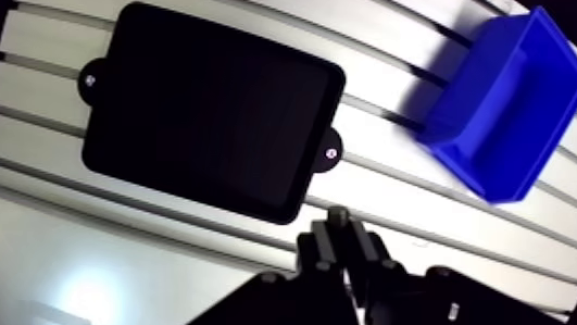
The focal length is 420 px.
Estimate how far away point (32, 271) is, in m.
0.370
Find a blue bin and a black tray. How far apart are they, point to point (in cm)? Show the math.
Blue bin: pixel (505, 105), depth ≈ 38.0 cm
Black tray: pixel (208, 111), depth ≈ 34.3 cm
Gap in the image plane ≈ 30.4 cm
Depth gap = 38.0 − 34.3 = 3.7 cm
Distance = √(gap in the image plane² + depth gap²) = √(30.4² + 3.7²) = 30.6 cm
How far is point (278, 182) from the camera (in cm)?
36.7
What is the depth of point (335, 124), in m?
0.370
